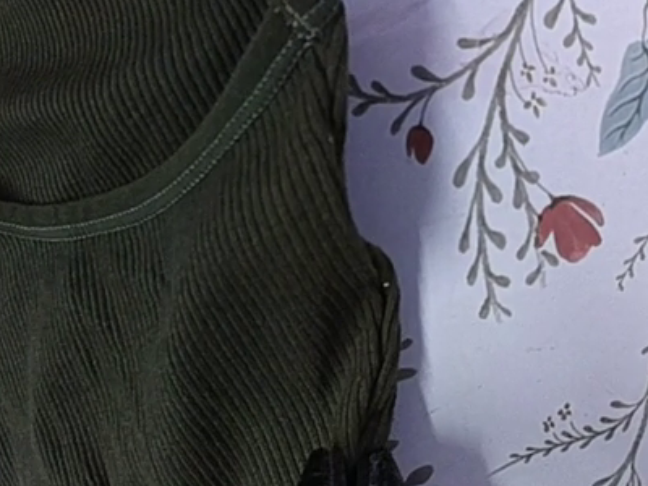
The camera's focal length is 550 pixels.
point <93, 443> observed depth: 12 cm
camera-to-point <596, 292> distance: 9 cm
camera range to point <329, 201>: 10 cm
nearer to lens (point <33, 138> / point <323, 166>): point <323, 166>
